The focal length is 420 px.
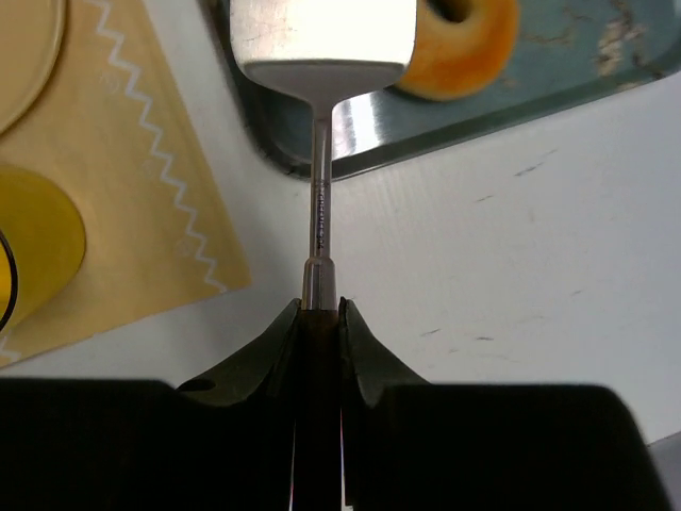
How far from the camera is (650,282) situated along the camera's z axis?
0.324 meters

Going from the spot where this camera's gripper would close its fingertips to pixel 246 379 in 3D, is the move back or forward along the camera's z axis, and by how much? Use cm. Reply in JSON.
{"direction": "back", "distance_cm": 7.1}

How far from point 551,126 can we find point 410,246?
0.411 ft

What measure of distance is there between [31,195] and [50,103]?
6.0 cm

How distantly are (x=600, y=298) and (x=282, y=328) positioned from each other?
304 millimetres

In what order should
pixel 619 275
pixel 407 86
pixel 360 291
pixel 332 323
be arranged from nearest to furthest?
pixel 332 323 < pixel 407 86 < pixel 360 291 < pixel 619 275

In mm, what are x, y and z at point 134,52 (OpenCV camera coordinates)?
(-118, -119, 235)

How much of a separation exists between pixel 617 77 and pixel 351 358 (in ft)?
0.952

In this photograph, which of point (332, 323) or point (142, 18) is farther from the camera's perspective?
point (142, 18)

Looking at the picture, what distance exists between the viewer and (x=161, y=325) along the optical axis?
0.281 m

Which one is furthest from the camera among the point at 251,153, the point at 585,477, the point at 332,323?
the point at 251,153

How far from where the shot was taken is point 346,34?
0.127 m

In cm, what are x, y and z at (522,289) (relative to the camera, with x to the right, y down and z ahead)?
(13.7, 2.0, 31.1)

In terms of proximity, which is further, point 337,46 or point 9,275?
point 9,275

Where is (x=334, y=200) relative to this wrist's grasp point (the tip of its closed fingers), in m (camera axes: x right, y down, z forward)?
(0.002, -0.057, 0.126)

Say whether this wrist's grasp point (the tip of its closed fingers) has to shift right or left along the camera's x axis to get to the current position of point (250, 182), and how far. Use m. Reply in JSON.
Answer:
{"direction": "left", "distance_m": 0.051}

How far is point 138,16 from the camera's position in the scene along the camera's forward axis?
231 millimetres

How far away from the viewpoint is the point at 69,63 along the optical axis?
0.760 ft

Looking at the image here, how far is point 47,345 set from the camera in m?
0.271

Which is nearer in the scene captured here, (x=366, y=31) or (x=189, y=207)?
(x=366, y=31)

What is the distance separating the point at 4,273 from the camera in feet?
0.598

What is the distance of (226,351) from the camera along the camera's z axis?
0.961 ft

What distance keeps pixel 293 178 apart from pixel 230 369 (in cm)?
19.7

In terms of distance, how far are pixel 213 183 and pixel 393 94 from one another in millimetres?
125

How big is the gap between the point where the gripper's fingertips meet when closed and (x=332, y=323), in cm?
3.5

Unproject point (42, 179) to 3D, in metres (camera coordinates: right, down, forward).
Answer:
(-0.173, -0.048, 0.239)

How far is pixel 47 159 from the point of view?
244 mm
